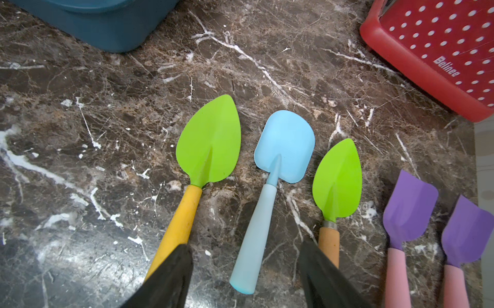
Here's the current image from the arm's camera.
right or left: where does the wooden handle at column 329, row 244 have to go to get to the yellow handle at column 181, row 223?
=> Left
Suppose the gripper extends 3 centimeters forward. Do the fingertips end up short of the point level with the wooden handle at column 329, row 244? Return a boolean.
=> True
